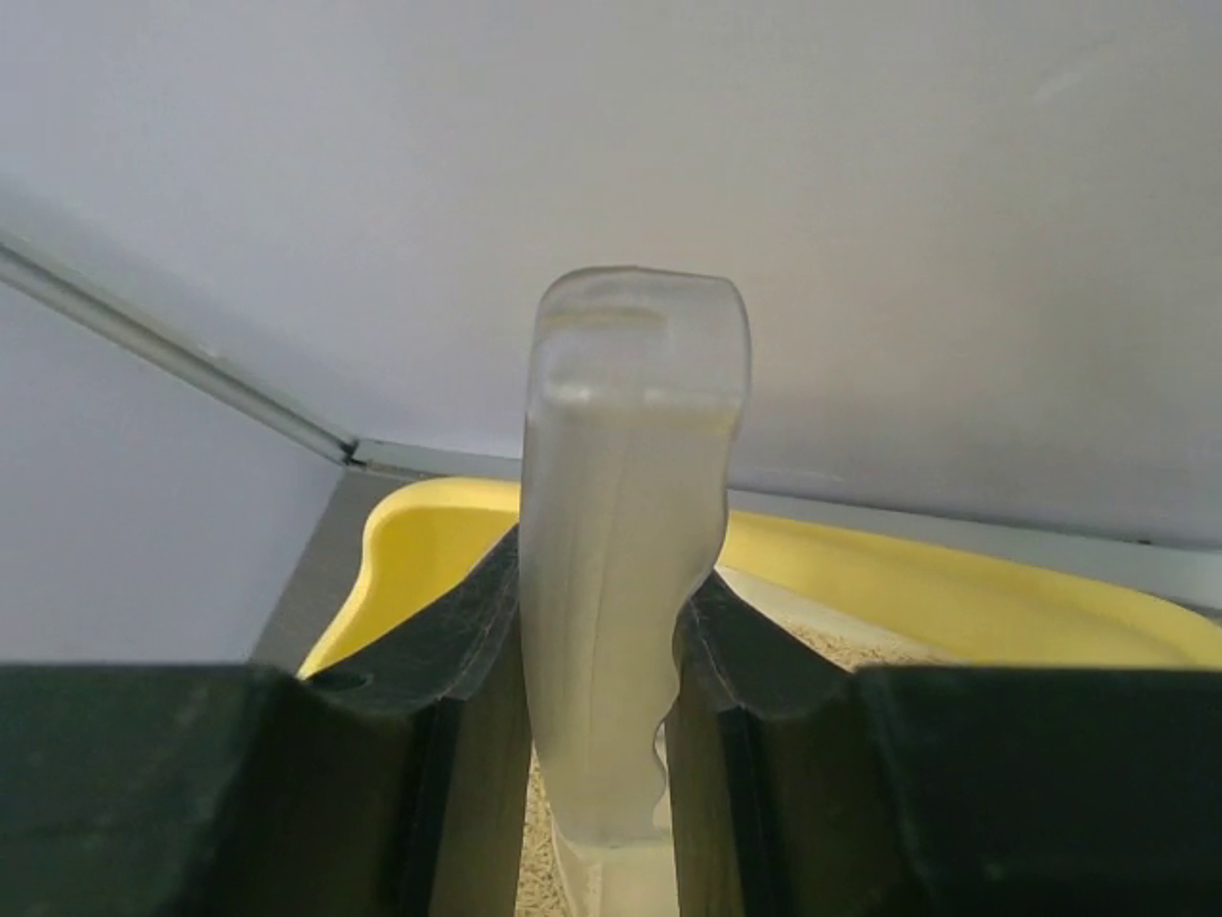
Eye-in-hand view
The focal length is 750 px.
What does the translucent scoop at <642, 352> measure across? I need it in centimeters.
2.8
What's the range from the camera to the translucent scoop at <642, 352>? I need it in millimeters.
96
